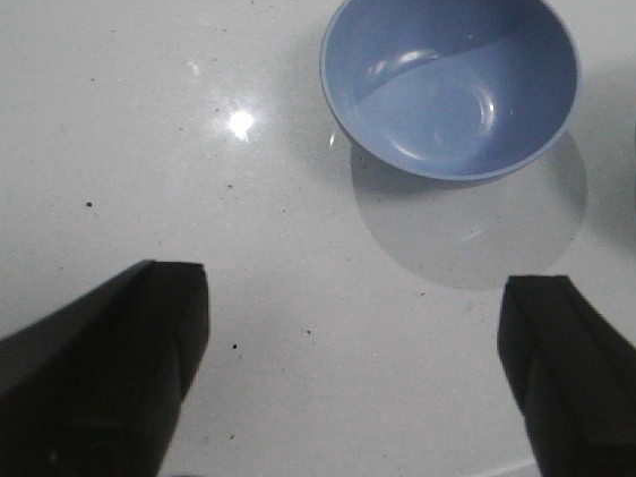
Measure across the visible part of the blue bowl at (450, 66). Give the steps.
Actual span ≈ 13.1 cm
Edge pixels: (321, 71), (577, 71)
Span in pixels = 577 - 321 = 256 px
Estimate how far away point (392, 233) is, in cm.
30.8
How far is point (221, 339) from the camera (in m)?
0.285
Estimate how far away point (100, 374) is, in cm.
7.9
